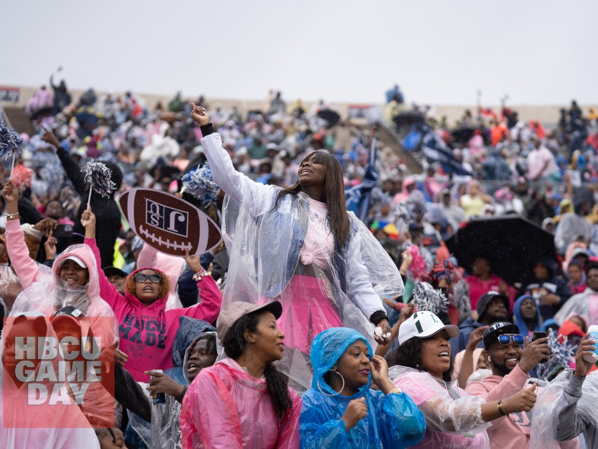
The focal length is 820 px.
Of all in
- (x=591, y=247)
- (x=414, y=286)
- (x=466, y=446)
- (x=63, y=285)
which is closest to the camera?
(x=466, y=446)

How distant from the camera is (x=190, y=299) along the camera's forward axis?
7253 millimetres

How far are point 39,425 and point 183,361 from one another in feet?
3.82

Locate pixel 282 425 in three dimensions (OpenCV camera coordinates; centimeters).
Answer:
(-8, 100, 411)

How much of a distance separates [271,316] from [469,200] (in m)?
12.9

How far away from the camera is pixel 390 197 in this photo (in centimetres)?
1661

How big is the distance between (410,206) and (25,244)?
7540mm

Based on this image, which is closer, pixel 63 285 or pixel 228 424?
pixel 228 424

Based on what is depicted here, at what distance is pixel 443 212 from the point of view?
1442 cm

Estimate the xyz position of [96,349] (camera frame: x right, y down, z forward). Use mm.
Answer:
(-1287, 794, 5266)

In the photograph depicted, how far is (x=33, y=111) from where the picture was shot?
85.2 feet

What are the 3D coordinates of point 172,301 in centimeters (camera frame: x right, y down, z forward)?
(-112, 69, 737)

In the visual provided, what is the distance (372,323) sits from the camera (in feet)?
17.0

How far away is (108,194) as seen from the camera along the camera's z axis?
736 cm

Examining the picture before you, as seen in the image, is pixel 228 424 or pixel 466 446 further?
pixel 466 446

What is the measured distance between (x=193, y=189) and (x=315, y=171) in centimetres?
237

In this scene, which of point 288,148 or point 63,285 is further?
point 288,148

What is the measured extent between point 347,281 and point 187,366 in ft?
4.09

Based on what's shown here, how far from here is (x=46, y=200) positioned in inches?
475

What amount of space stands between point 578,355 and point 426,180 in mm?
14032

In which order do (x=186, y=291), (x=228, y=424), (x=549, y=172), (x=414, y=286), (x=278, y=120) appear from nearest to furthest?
(x=228, y=424) → (x=186, y=291) → (x=414, y=286) → (x=549, y=172) → (x=278, y=120)

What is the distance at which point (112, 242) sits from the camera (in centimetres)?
746

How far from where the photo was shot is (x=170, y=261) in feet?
25.7
